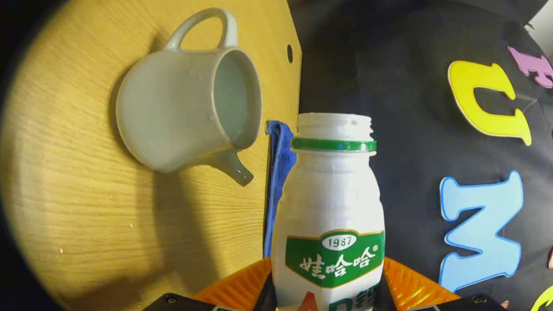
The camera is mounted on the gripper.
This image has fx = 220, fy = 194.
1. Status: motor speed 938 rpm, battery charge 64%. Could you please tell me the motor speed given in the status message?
The motor speed is 938 rpm.
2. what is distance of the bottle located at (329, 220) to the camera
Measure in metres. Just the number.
0.075
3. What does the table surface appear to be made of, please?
Light wood or wood-effect laminate
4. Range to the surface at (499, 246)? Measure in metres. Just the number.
0.267
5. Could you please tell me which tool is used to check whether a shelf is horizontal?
A spirit level
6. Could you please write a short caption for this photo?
An orange-fingered gripper at a white bottle with a green label, near a pale mug on a wooden table.
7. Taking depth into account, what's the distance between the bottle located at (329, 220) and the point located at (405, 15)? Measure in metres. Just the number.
0.763
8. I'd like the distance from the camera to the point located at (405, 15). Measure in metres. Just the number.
0.465
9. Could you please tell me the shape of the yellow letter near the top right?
A curved U or C shape
